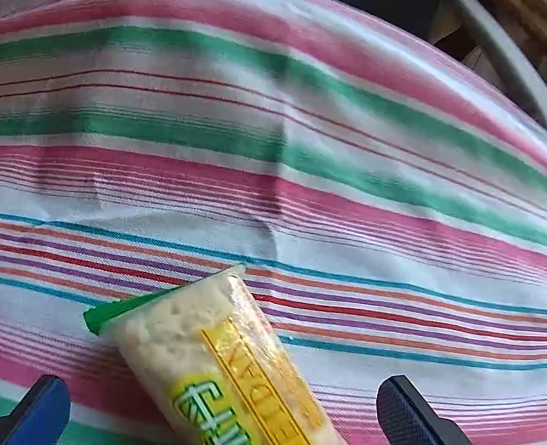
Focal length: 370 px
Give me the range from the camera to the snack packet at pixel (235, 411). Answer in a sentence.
From the viewpoint of this photo, the snack packet at pixel (235, 411) is 0.095 meters away.
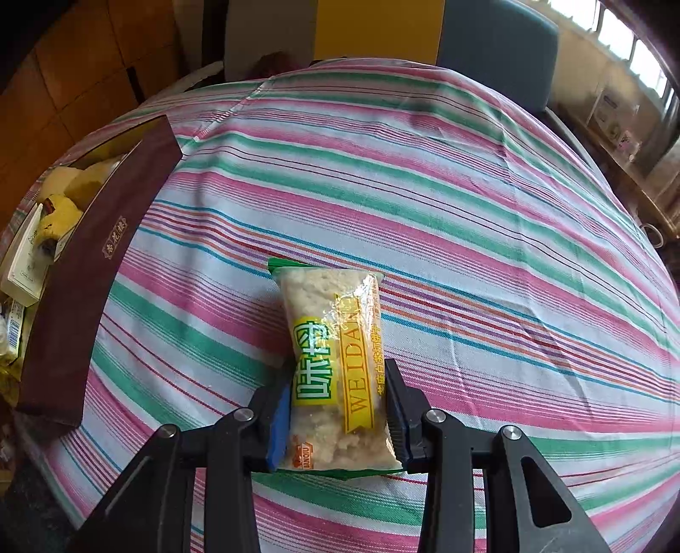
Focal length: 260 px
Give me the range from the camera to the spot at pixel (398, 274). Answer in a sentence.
From the viewpoint of this photo, the spot at pixel (398, 274) is 0.148 meters away.
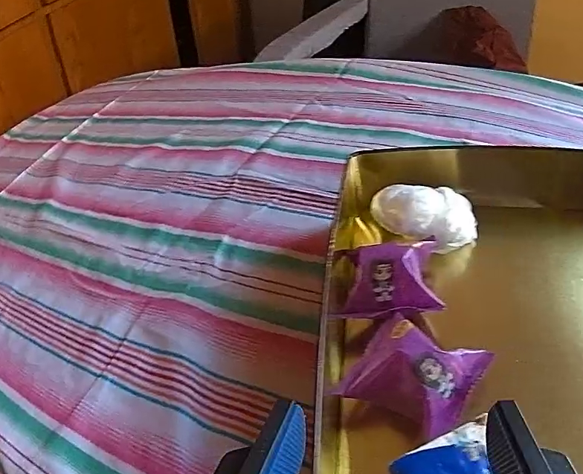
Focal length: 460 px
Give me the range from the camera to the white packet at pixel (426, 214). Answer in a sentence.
From the viewpoint of this photo, the white packet at pixel (426, 214) is 0.267 meters away.
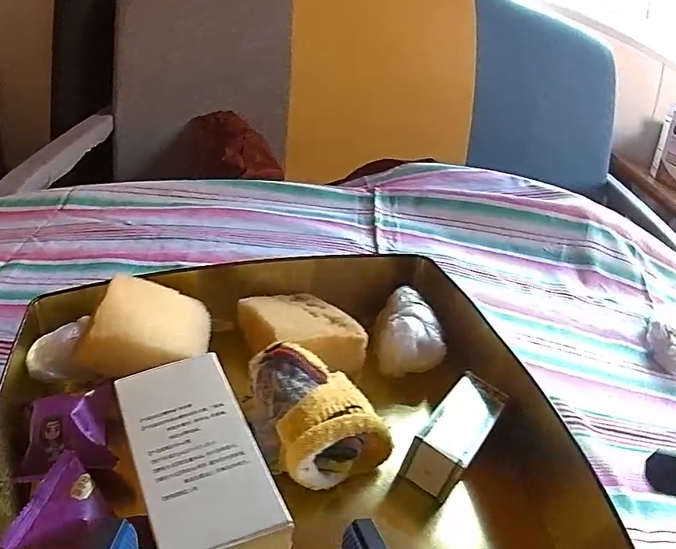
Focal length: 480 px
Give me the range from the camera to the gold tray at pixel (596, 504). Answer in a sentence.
From the viewpoint of this photo, the gold tray at pixel (596, 504) is 0.189 meters away.
